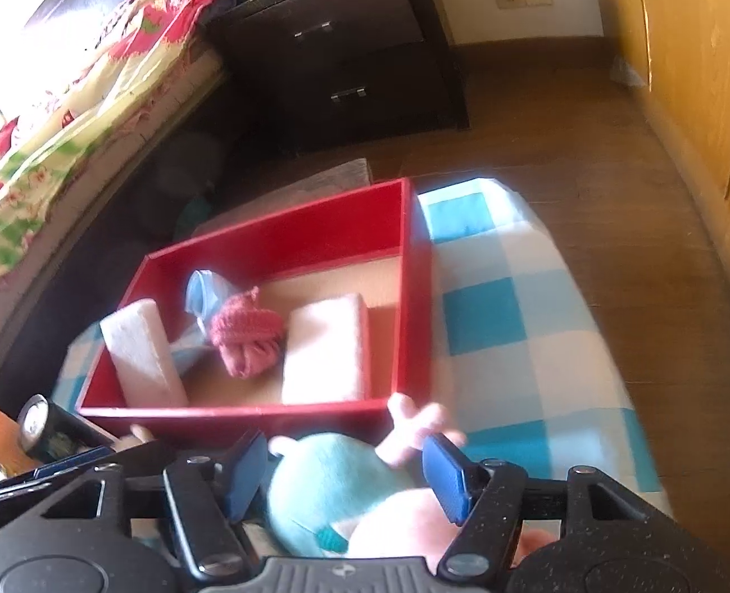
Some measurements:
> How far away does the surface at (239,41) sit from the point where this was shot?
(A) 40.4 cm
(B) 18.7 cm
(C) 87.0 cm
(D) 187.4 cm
C
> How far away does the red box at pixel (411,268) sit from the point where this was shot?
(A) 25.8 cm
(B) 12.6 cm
A
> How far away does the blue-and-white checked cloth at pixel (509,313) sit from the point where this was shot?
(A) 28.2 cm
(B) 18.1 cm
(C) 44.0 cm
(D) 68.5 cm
A
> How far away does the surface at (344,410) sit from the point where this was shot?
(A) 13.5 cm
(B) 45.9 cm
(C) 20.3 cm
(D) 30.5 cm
C
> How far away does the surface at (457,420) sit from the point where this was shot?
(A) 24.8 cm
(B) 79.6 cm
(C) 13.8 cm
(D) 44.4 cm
A
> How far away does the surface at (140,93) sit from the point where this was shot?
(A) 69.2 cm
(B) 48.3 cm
A
